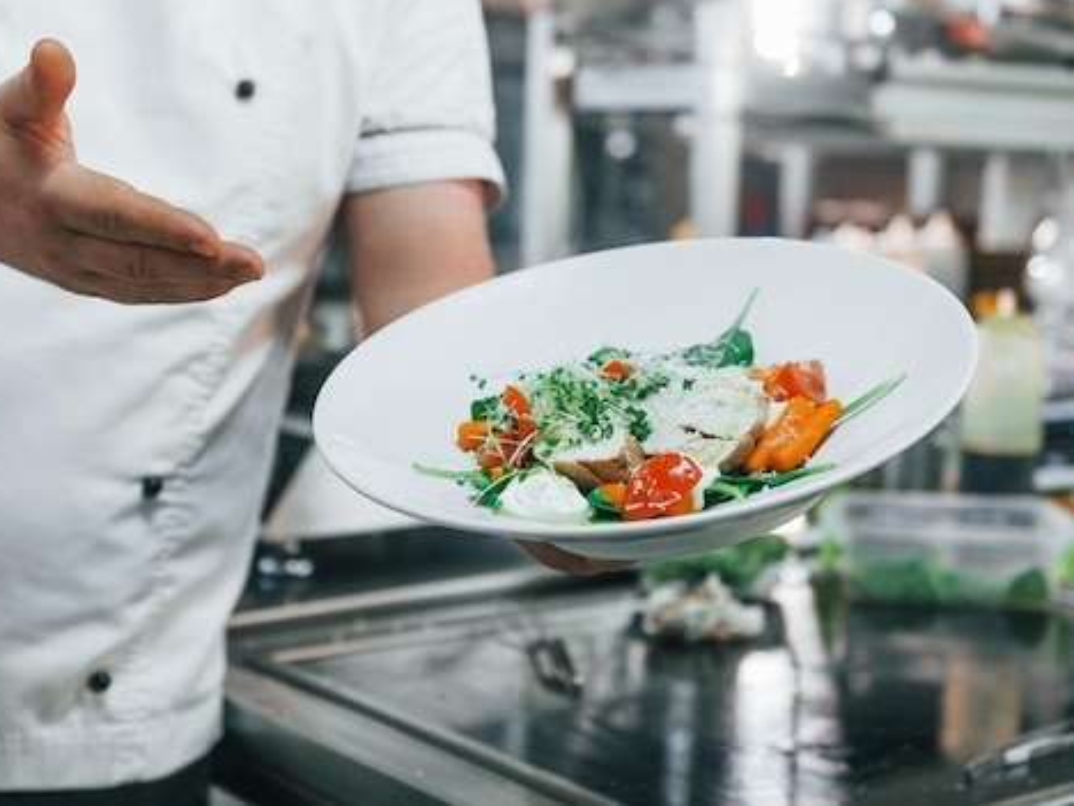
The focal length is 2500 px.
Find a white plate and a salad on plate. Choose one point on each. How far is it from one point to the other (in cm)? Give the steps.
White plate: at (648, 315), depth ~ 112.8 cm
Salad on plate: at (650, 430), depth ~ 104.2 cm
Difference across the image ~ 4.9 cm
Depth difference = 112.8 - 104.2 = 8.6 cm
Straight-line distance = sqrt(difference across the image**2 + depth difference**2) = sqrt(4.9**2 + 8.6**2) = 9.9 cm
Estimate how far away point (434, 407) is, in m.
1.085
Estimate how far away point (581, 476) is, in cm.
101.2
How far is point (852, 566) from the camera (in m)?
1.515
